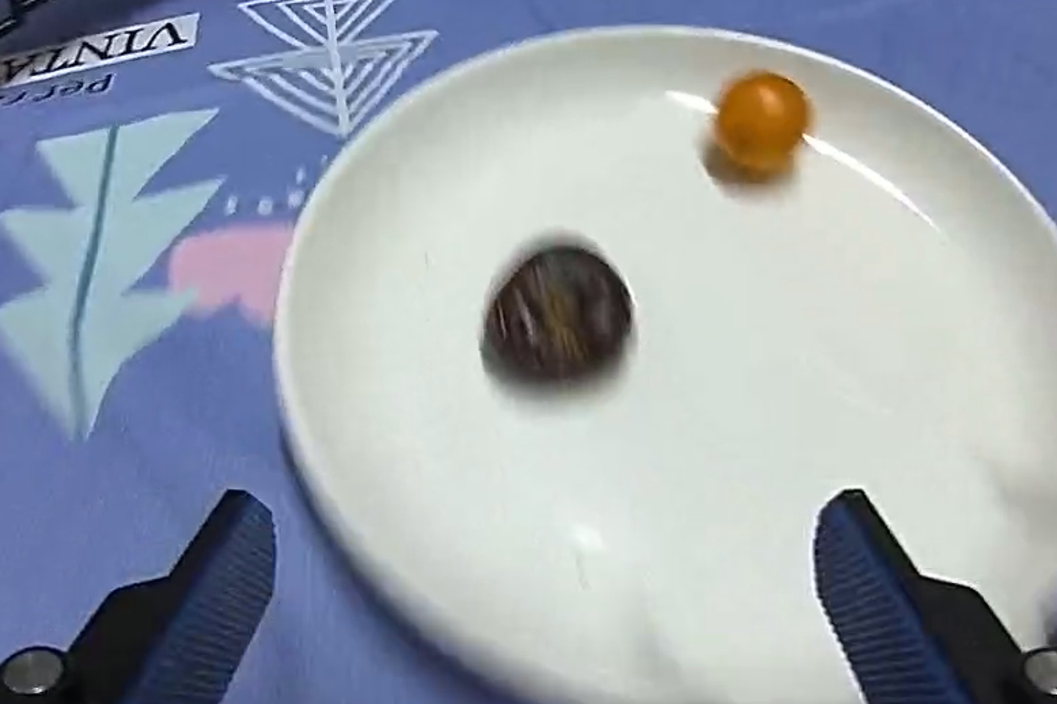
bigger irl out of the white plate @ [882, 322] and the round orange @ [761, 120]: the white plate
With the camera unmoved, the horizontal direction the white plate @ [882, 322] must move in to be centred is left.
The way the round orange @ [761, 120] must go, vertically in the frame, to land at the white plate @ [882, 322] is down.
